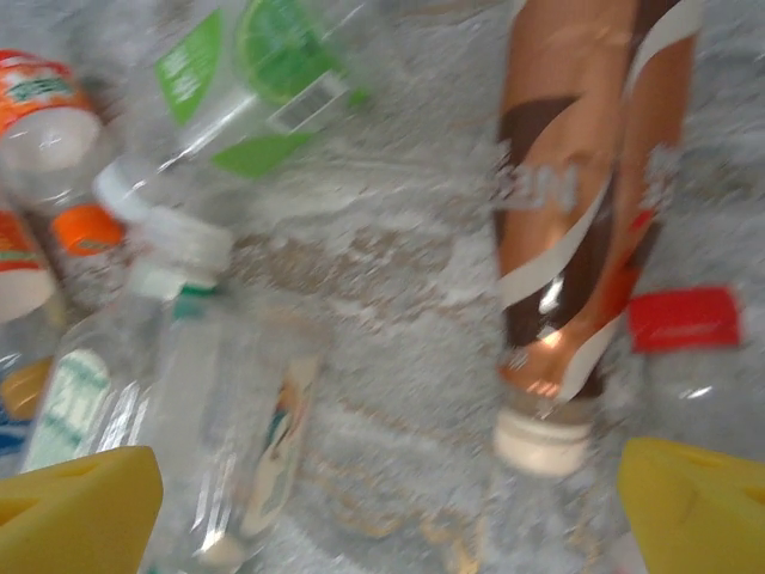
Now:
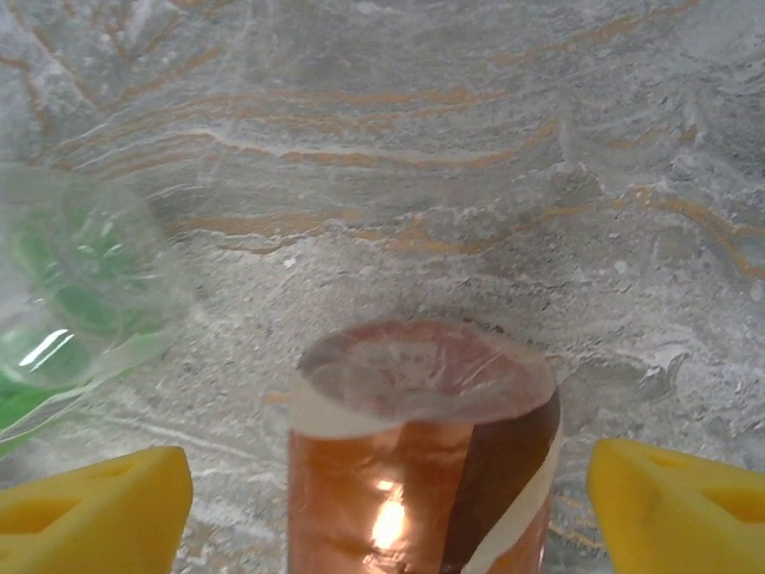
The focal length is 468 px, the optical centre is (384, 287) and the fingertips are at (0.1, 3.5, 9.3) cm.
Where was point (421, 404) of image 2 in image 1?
out of view
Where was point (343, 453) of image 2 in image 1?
out of view
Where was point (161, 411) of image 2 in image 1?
[365, 150]
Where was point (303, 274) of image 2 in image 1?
[485, 33]
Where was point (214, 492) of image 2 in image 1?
[401, 204]
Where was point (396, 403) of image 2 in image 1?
out of view
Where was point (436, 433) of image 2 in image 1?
out of view
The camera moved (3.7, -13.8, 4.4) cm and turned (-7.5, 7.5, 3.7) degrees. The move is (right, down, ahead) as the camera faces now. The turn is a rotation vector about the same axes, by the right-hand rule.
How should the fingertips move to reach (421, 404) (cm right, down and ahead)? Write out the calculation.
Same point in image 1: out of view, so can't triangulate
Depth ≈ 8.6 cm
Right of the camera = (x − centre x) × depth / focal length = (421 − 384) × 8.6 / 468 = 0.7 cm
Down from the camera = (y − centre y) × depth / focal length = (404 − 287) × 8.6 / 468 = 2.1 cm
From the fingertips = (right, down, depth) − fingertips = (0.7, 2.1, 8.6) − (0.1, 3.5, 9.3) = (0.6, -1.4, -0.7) cm
Between the fingers? maybe
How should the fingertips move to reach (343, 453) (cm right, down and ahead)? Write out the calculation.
Same point in image 1: out of view, so can't triangulate
Depth ≈ 8.4 cm
Right of the camera = (x − centre x) × depth / focal length = (343 − 384) × 8.4 / 468 = -0.7 cm
Down from the camera = (y − centre y) × depth / focal length = (453 − 287) × 8.4 / 468 = 3.0 cm
From the fingertips = (right, down, depth) − fingertips = (-0.7, 3.0, 8.4) − (0.1, 3.5, 9.3) = (-0.8, -0.5, -0.9) cm
Between the fingers? yes
